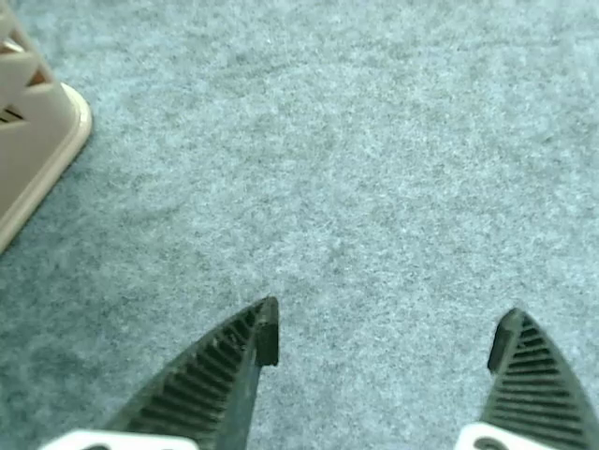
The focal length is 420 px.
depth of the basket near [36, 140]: 6.0 inches.
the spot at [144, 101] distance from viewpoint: 7.2 inches.
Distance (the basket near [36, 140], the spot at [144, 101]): 1.8 inches.
